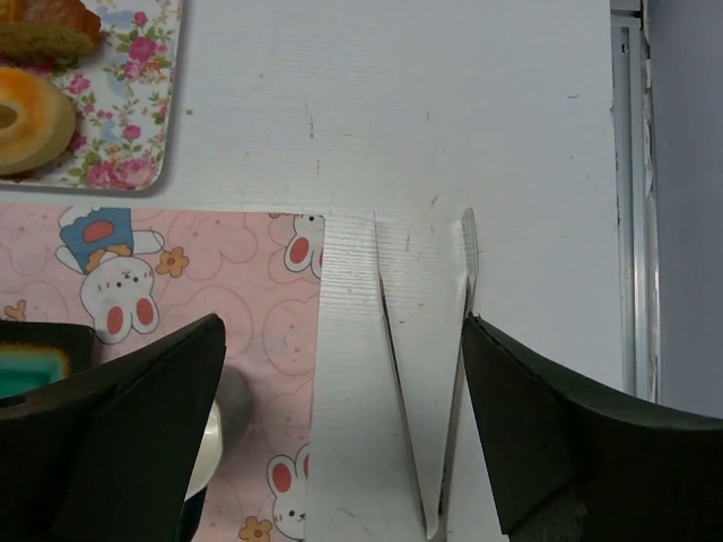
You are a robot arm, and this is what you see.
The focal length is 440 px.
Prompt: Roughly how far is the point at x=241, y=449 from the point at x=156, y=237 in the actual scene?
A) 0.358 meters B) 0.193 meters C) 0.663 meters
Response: B)

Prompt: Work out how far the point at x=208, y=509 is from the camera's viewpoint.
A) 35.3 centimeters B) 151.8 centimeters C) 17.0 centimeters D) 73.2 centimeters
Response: A)

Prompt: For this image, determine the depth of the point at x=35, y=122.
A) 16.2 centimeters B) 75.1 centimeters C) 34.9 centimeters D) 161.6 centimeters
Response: C)

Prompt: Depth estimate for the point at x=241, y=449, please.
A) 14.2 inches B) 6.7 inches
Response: A)

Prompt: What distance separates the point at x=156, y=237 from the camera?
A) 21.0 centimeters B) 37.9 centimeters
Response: B)

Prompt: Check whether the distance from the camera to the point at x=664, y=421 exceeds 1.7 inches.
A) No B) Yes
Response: B)

